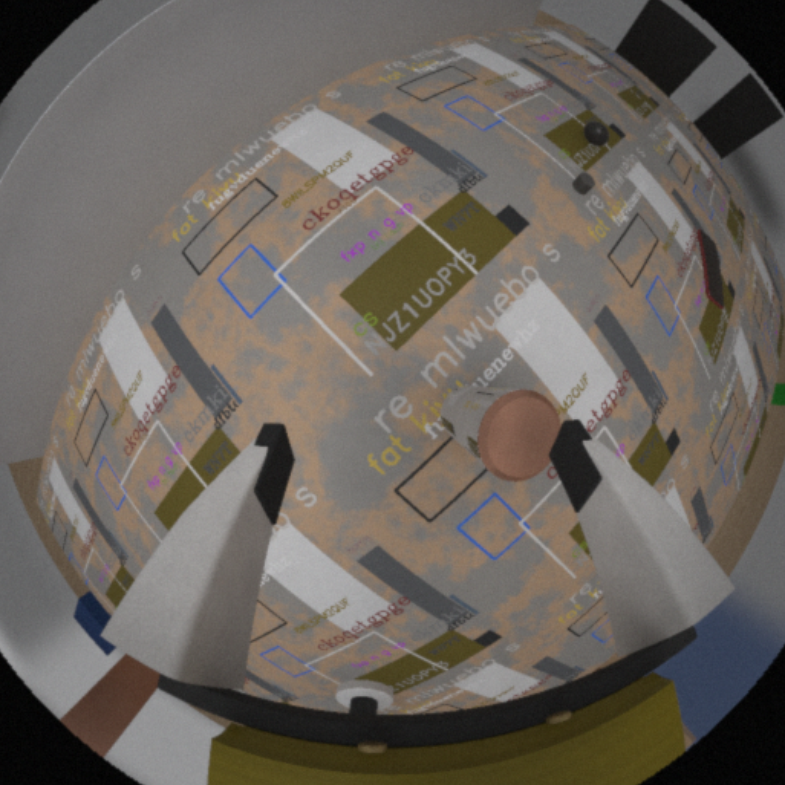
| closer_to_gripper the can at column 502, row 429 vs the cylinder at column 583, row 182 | can |
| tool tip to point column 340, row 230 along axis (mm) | 250 |
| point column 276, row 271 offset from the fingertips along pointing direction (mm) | 227 |
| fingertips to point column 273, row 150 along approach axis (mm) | 326 |
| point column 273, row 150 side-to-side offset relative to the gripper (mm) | 167 left |
